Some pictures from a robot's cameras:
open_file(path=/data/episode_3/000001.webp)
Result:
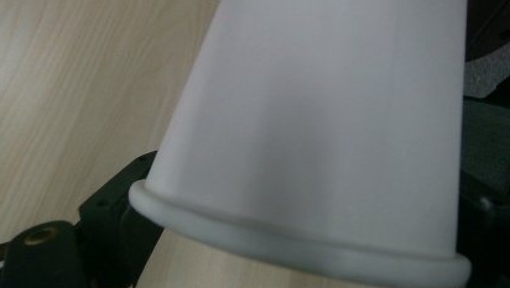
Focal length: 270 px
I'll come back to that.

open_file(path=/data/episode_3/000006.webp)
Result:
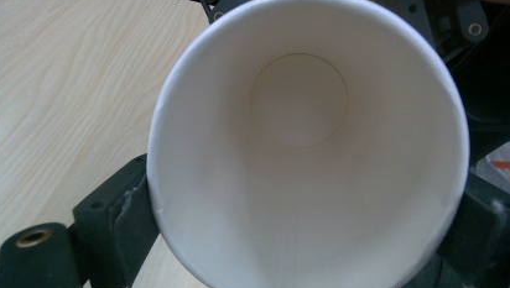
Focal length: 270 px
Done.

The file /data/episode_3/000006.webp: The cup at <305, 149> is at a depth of 15 centimetres.
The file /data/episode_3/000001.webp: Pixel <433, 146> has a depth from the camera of 6 centimetres.
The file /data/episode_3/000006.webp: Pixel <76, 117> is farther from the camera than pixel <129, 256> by 20 centimetres.
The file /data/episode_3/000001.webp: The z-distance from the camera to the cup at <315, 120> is 6 centimetres.
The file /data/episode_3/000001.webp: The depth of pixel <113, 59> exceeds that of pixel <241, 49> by 15 centimetres.
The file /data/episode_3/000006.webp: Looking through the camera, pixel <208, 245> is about 9 centimetres away.
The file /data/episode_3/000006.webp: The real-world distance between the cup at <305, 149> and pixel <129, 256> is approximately 10 centimetres.
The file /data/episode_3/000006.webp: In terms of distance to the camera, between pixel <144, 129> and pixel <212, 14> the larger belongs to pixel <144, 129>.
